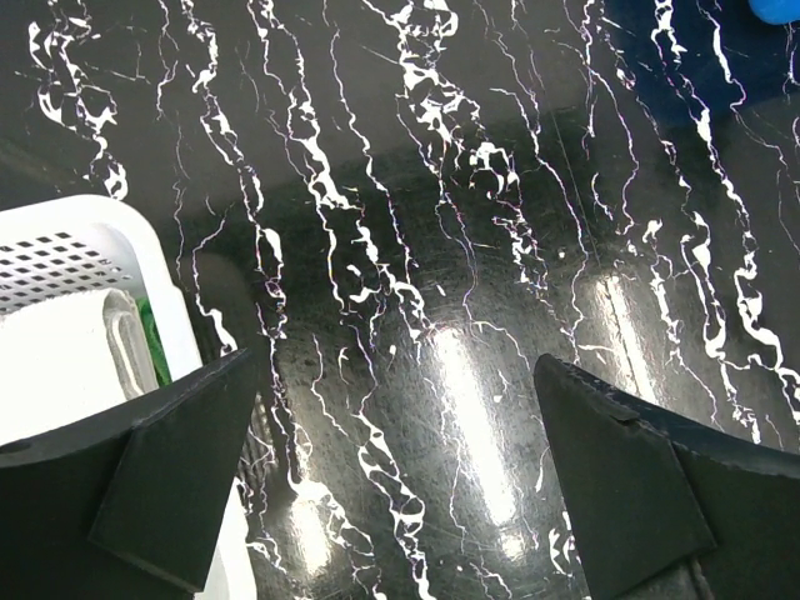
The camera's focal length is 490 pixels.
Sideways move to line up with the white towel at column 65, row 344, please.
left 19.7cm
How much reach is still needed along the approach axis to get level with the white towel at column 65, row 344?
8.3cm
